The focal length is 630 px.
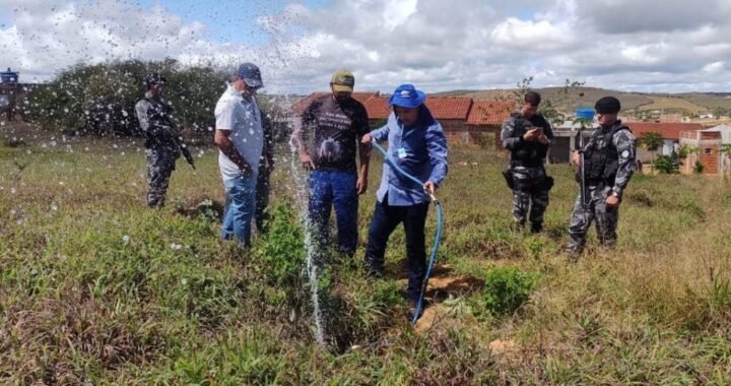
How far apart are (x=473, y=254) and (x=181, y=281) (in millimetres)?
3171

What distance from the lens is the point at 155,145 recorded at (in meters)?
6.65

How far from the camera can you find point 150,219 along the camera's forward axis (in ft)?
17.4

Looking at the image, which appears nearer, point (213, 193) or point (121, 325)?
point (121, 325)

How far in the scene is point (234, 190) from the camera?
16.4ft

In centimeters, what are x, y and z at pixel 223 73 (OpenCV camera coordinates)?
(-212, -179, 939)

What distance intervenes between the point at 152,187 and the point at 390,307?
11.6 ft

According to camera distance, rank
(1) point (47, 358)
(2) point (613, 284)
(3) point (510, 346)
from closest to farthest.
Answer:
(1) point (47, 358) < (3) point (510, 346) < (2) point (613, 284)

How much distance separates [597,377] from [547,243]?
10.5 feet

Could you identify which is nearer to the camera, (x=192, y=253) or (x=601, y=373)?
(x=601, y=373)

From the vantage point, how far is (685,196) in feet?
46.7

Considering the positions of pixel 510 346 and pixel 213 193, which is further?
pixel 213 193

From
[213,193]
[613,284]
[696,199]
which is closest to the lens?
[613,284]

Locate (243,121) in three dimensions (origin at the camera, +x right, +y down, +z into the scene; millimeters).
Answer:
(-957, -560, 4906)

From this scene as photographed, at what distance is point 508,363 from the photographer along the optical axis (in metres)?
3.32

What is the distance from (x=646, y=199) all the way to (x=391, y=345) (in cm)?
1120

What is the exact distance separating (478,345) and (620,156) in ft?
8.60

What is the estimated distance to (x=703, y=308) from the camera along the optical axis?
381 cm

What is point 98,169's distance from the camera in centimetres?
1216

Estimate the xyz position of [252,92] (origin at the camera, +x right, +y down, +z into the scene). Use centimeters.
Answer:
(-89, -79, 495)

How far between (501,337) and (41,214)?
4170 millimetres

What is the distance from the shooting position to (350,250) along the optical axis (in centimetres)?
509

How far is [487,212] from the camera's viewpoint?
8227 mm
